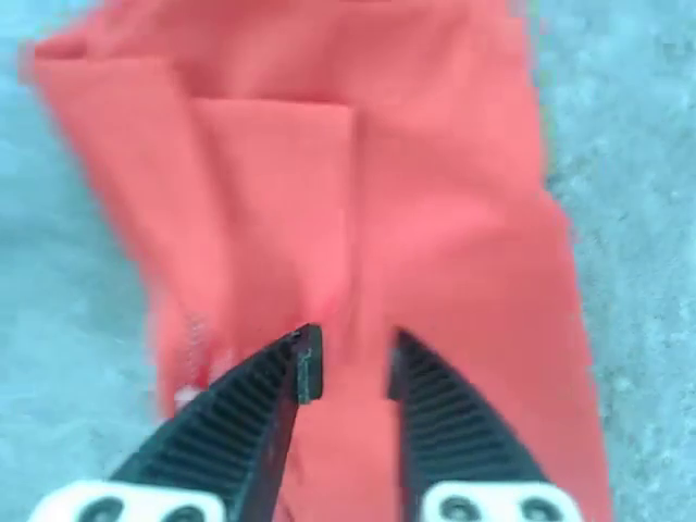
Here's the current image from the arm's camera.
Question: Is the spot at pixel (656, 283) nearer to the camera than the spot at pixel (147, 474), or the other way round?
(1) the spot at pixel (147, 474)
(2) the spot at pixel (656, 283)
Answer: (1) the spot at pixel (147, 474)

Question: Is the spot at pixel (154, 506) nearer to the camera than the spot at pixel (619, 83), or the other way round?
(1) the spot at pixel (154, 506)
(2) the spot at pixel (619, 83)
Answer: (1) the spot at pixel (154, 506)

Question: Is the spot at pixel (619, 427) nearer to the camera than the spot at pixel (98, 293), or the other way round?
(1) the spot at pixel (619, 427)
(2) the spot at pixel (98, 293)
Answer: (2) the spot at pixel (98, 293)

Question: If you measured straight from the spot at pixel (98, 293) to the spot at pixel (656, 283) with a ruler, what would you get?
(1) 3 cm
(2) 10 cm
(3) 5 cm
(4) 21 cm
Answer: (4) 21 cm

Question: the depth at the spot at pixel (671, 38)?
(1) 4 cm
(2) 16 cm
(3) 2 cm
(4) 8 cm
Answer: (2) 16 cm

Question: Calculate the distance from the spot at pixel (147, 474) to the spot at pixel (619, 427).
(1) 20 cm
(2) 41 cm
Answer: (1) 20 cm

